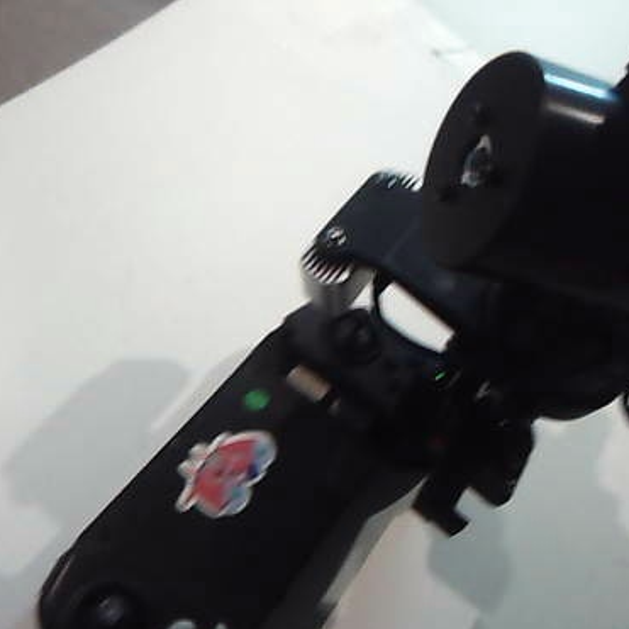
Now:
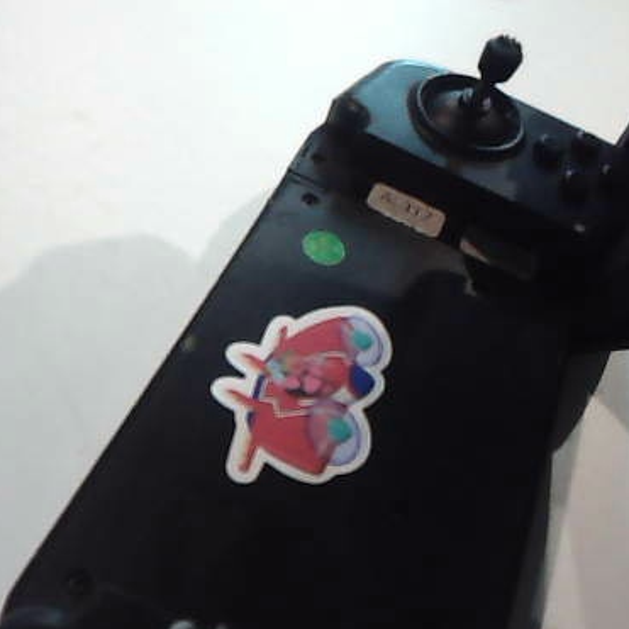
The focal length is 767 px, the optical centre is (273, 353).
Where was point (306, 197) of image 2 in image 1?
[255, 370]
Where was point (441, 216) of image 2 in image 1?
[328, 387]
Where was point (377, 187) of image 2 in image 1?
[297, 367]
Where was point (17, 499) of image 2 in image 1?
[91, 495]
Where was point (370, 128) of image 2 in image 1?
[296, 338]
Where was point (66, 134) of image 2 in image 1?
[157, 314]
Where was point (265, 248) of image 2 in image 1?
[228, 398]
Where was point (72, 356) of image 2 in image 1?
[130, 433]
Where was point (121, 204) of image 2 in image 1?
[174, 356]
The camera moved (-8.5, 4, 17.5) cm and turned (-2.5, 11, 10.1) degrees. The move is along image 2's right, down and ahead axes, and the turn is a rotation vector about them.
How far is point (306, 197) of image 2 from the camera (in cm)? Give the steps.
In image 1: (255, 370)
Lens distortion: small
With the camera's turn undone = (255, 370) rotated by (2.5, -11, -10.1) degrees = (106, 353)
Disparity in x = 106 - 306 = -200 px
Pixels from centre = 106 - 273 = -167 px
Depth = (focal length * move right - pixels from centre * move ahead) / disparity = (767 * (-8.5) - (-167) * 17.5) / (-200) = (-6519.5 - (-2922.5)) / (-200) = -3597 / (-200) = 18.0 cm
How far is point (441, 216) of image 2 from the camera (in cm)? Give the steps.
In image 1: (328, 387)
Lens distortion: small
With the camera's turn undone = (328, 387) rotated by (2.5, -11, -10.1) degrees = (183, 356)
Disparity in x = 183 - 441 = -258 px
Pixels from centre = 183 - 273 = -90 px
Depth = (focal length * move right - pixels from centre * move ahead) / disparity = (767 * (-8.5) - (-90) * 17.5) / (-258) = (-6519.5 - (-1575)) / (-258) = -4944.5 / (-258) = 19.2 cm
